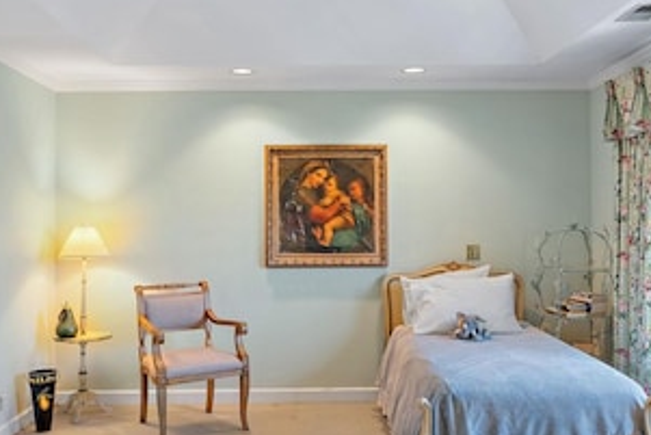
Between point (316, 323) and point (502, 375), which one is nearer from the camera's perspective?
point (502, 375)

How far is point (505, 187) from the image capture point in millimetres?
5291

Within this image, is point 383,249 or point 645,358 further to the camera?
point 383,249

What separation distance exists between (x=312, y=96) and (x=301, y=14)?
90 cm

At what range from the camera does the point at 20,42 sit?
4.07m

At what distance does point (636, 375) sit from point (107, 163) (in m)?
4.13

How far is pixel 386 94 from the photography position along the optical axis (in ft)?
17.4

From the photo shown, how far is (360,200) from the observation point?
5228 millimetres

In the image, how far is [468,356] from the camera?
3702 millimetres

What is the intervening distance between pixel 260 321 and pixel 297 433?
3.59 ft

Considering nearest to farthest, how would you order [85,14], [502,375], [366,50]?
1. [502,375]
2. [85,14]
3. [366,50]

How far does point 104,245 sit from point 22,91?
122 centimetres

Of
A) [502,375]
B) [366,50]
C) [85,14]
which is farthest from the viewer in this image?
[366,50]

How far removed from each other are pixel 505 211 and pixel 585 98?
43.7 inches

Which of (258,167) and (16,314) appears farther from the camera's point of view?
(258,167)

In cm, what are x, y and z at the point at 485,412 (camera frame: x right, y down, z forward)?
(76, 93, 307)

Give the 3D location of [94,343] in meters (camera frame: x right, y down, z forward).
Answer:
(-1.82, 1.00, 5.10)

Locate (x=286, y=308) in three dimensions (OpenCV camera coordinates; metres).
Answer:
(-0.31, 0.73, 5.20)

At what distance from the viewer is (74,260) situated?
17.0 ft

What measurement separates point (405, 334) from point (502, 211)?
56.1 inches

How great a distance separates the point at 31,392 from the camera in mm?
4432

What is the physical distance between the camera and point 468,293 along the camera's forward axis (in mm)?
4677

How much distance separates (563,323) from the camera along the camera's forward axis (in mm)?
5048
